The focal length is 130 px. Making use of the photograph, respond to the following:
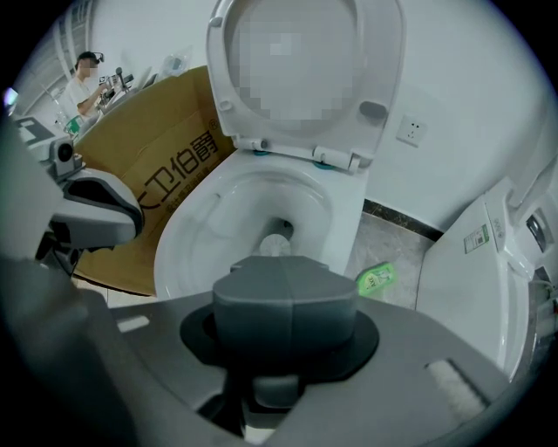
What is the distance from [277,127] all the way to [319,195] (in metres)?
0.166

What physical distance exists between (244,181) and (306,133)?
0.680 feet

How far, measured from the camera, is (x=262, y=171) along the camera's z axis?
0.323 meters

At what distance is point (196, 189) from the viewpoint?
0.940 ft

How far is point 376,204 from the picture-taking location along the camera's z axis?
22.15 inches

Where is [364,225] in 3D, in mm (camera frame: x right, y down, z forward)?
(418, 26, 604)

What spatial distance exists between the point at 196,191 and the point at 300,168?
25.3 cm

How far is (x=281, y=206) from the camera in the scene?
39.4 cm

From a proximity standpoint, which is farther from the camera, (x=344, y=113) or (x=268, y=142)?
(x=268, y=142)

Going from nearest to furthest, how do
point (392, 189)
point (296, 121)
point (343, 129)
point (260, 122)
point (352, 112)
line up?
point (352, 112) < point (343, 129) < point (296, 121) < point (260, 122) < point (392, 189)

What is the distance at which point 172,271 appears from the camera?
0.201 m

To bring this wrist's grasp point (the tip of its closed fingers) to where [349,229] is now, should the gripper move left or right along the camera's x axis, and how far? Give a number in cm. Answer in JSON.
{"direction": "right", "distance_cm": 11.2}

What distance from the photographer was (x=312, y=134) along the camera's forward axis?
21.8 centimetres

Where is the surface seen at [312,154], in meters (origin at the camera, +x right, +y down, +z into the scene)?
(0.063, -0.137, 0.250)

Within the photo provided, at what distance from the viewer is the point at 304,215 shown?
0.345 m

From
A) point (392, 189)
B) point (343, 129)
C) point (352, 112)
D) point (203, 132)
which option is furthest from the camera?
point (392, 189)

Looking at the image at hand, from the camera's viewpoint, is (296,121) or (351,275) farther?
(351,275)

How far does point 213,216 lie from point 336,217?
0.298 m

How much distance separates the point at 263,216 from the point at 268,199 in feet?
0.202

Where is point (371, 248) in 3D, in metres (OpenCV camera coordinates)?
(0.423, 0.131, 0.541)

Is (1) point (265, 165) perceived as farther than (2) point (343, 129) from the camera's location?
Yes

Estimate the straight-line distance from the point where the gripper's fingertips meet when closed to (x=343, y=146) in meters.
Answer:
0.241

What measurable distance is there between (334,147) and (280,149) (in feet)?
0.413

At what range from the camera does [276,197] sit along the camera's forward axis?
381 mm

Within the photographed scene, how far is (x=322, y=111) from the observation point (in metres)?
0.174

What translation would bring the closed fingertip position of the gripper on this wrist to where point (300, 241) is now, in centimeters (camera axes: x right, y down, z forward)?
(5.9, 0.5, 25.3)

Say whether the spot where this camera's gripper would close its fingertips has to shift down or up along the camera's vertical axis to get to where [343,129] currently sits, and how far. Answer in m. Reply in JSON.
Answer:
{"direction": "up", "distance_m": 0.204}
